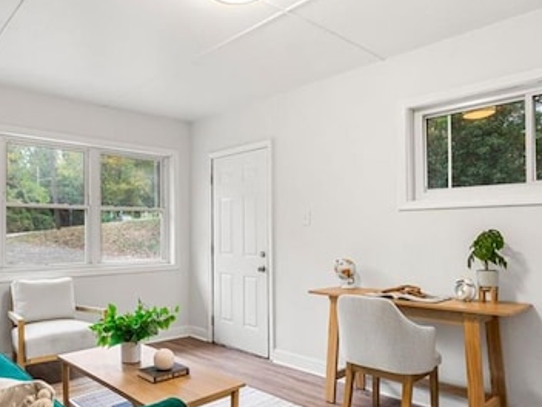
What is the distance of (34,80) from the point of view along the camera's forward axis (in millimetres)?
3416

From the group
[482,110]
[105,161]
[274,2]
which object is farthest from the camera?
[105,161]

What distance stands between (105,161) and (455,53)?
10.2 ft

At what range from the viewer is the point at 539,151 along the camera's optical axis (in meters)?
3.02

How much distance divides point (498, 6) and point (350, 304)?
188 cm

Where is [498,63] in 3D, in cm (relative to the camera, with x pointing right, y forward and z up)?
(134, 306, 84)

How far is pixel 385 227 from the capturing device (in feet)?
11.2

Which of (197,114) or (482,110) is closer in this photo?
(482,110)

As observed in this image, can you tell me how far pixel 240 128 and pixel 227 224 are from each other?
3.21ft

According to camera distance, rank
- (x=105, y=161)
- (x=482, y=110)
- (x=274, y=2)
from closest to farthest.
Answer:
(x=274, y=2) → (x=482, y=110) → (x=105, y=161)

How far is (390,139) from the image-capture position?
3438mm

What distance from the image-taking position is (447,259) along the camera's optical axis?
3142 mm

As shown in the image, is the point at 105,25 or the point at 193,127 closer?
the point at 105,25

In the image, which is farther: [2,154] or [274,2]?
[2,154]

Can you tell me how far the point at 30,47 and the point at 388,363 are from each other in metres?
3.02

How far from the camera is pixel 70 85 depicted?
357cm

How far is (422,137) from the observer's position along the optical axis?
135 inches

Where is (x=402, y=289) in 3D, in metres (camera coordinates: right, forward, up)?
(0.85, 3.12, -0.59)

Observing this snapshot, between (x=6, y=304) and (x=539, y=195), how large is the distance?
393cm

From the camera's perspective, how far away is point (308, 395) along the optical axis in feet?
10.4

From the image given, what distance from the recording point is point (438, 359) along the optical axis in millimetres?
2618

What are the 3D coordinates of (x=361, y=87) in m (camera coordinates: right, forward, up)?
(0.65, 3.61, 0.88)

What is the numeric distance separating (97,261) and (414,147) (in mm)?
2975
